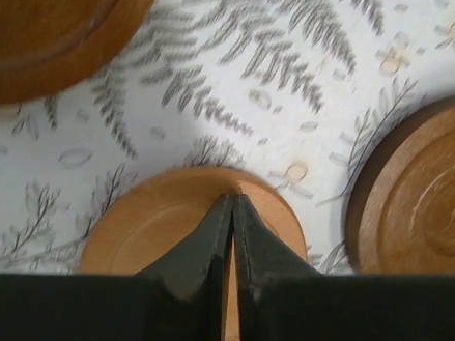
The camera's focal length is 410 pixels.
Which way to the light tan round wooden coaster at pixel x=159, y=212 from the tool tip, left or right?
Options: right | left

left

